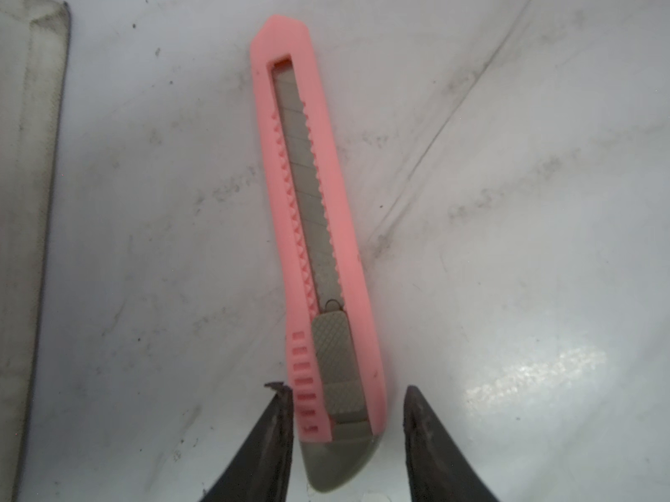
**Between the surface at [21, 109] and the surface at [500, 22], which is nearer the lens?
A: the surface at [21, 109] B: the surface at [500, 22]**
B

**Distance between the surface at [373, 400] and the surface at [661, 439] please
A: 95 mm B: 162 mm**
A

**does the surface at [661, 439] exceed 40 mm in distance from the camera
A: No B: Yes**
B

